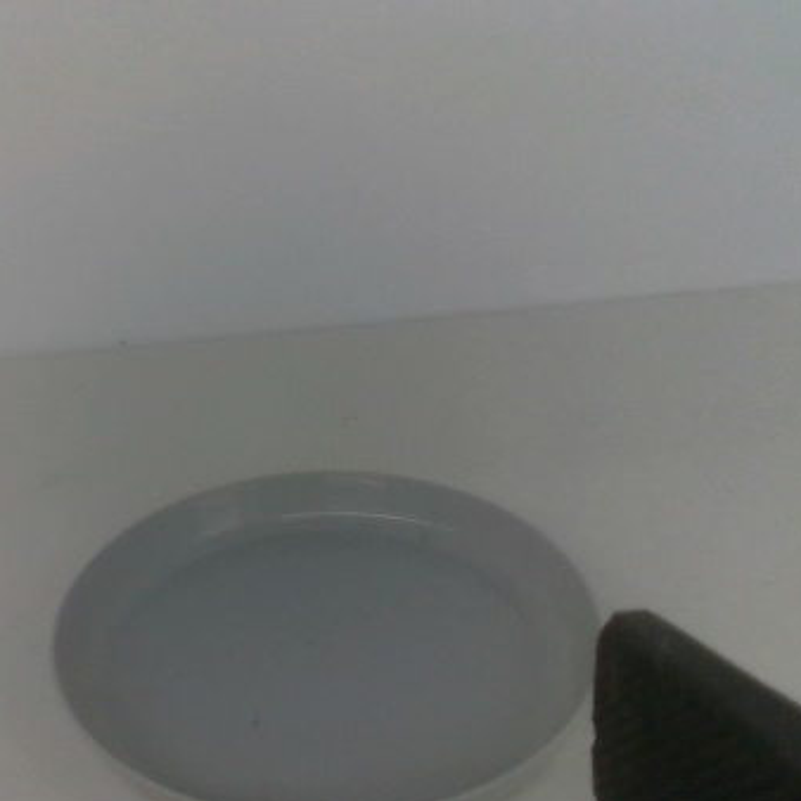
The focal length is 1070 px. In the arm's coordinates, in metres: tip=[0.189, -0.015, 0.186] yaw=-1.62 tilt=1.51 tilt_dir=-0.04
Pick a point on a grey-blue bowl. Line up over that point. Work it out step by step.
Grey-blue bowl: pixel (330, 638)
Where the gripper would land: below the picture
Error right in the picture ≈ 0.019 m
Error up in the picture ≈ 0.222 m
Picture right, in the arm's axes = (cos(yaw), sin(yaw)) = (cos(-1.62), sin(-1.62)) = (-0.049, -0.999)
Picture up, in the arm's axes = (-sin(yaw), cos(yaw)) = (0.999, -0.049)
Move = error right × picture right + error up × picture up = 0.019 × (-0.049, -0.999) + 0.222 × (0.999, -0.049) = (0.221, -0.030) m
New position = tip + move = (0.189, -0.015) + (0.221, -0.030) = (0.410, -0.045) m
Length of the move = √(0.221² + (-0.030)²) = 0.223 m
Lined up before the move (within 0.02 m)? 0.223 ≥ 0.02, so no
